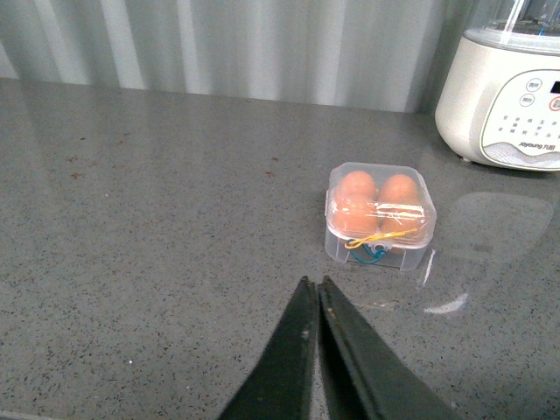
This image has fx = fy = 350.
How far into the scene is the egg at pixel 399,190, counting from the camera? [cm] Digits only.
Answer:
34.1
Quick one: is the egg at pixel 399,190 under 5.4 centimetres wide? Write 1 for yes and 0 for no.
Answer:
1
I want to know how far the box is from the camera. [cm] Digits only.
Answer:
31.9
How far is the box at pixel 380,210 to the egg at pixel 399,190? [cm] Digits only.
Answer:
3.9
